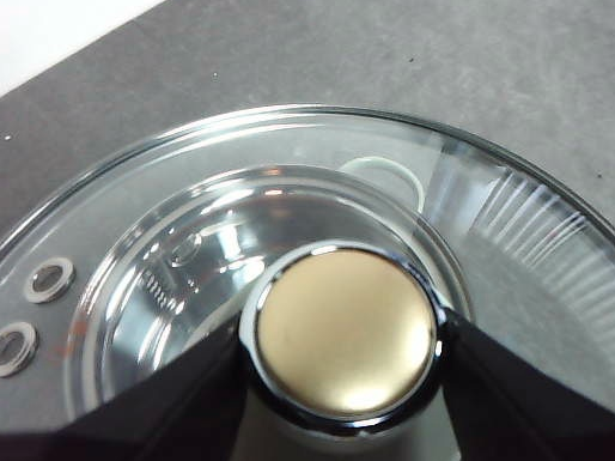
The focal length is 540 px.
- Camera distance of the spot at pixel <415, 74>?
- about 61.9 centimeters
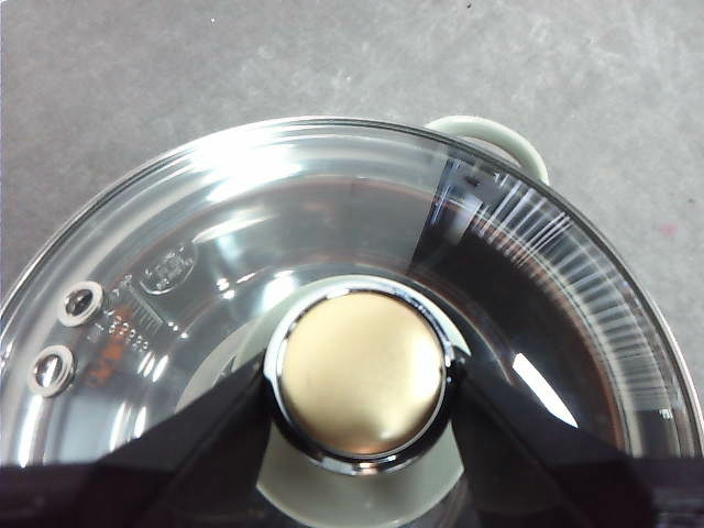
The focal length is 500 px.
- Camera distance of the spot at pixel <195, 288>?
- about 21.4 centimeters
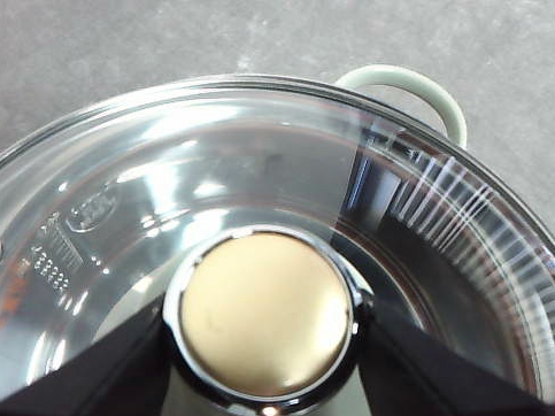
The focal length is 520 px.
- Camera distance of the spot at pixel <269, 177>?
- about 23.8 centimeters
